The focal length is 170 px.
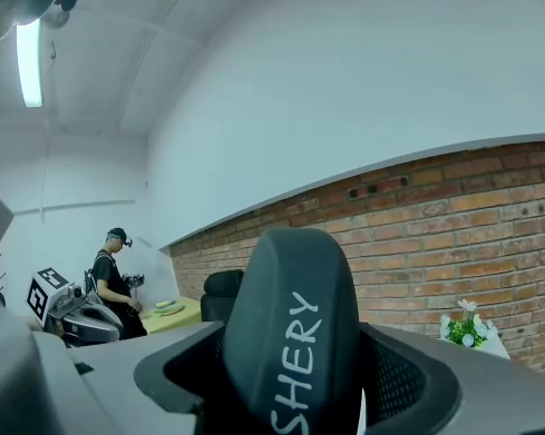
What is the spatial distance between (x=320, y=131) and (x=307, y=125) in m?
0.07

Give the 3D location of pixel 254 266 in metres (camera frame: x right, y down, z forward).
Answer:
(-0.010, 0.026, 0.087)

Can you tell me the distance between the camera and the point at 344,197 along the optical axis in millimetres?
657

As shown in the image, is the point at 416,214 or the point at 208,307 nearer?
the point at 416,214

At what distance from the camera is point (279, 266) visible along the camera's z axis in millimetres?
76

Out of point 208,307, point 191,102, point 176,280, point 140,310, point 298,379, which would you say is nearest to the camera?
point 298,379

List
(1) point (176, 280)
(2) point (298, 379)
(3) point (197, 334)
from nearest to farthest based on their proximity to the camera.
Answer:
(2) point (298, 379)
(3) point (197, 334)
(1) point (176, 280)

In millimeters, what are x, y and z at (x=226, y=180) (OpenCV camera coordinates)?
(-247, -202, 914)

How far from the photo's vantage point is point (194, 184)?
116.9cm

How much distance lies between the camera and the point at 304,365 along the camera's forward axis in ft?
0.14

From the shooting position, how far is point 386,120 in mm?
428

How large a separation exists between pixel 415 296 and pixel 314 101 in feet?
2.72

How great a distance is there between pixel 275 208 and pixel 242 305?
32.38 inches

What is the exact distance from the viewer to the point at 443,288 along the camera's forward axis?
39.6cm

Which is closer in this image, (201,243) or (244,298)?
(244,298)

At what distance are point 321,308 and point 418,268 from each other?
0.67m

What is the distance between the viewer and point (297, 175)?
636mm

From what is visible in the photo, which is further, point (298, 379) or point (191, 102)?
point (191, 102)

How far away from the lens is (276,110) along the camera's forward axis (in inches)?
27.22

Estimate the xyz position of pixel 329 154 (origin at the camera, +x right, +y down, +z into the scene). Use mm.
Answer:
(190, -222, 552)

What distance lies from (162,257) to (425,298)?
103.20 inches

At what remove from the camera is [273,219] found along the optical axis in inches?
35.48

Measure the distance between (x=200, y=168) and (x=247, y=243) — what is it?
60.1 centimetres
